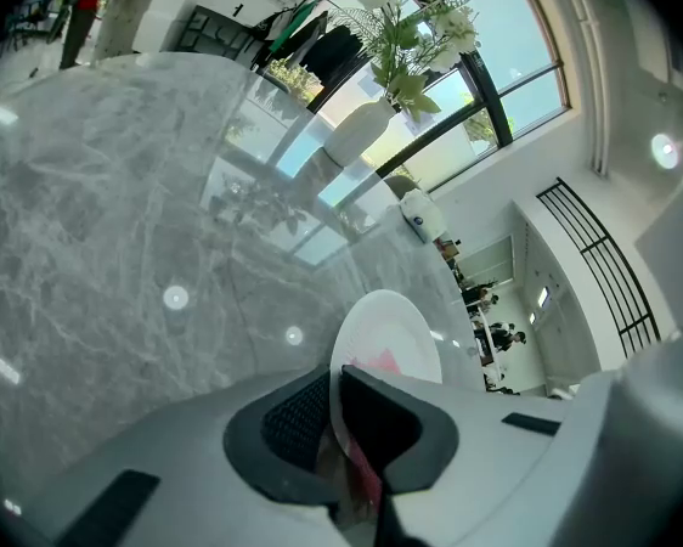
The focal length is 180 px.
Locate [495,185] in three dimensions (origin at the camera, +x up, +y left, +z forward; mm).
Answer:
(1662, -2892, 2688)

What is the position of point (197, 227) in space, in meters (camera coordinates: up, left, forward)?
(0.026, 0.080, 0.085)

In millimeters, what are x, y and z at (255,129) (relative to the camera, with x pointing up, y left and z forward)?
(164, 95, 164)

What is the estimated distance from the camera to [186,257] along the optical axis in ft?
0.246

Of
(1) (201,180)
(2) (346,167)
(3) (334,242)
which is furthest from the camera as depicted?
(2) (346,167)

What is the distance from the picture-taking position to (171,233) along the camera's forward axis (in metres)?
0.072

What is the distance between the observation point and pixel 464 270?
4547mm

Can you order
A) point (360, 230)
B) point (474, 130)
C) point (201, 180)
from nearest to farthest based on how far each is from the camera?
point (201, 180) → point (360, 230) → point (474, 130)

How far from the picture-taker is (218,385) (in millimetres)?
62

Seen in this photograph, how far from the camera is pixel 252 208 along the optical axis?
0.120m

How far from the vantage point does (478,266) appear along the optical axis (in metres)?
4.411

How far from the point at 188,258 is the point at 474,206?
4.269 metres

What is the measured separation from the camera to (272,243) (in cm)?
12.1

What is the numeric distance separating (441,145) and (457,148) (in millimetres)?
316

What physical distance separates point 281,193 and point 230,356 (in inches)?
5.31

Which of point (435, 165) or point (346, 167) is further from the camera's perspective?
point (435, 165)

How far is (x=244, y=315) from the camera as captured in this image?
0.087 m

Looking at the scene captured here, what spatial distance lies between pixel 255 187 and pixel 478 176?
152.81 inches

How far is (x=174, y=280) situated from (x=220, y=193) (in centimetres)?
6.8

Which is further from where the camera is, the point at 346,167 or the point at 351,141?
the point at 346,167

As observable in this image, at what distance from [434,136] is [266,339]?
3607mm

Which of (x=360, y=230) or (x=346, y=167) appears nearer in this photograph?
(x=360, y=230)

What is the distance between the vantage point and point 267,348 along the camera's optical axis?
0.088 metres
